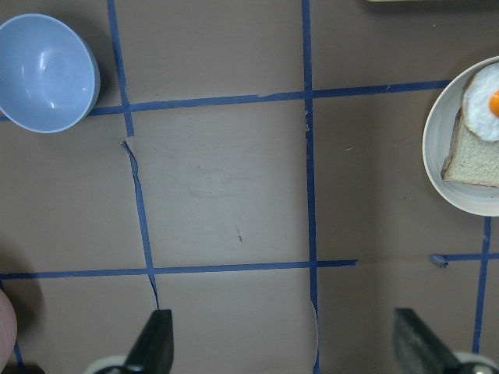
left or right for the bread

Hmm, right.

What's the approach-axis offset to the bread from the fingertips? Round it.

Estimated 12 inches.

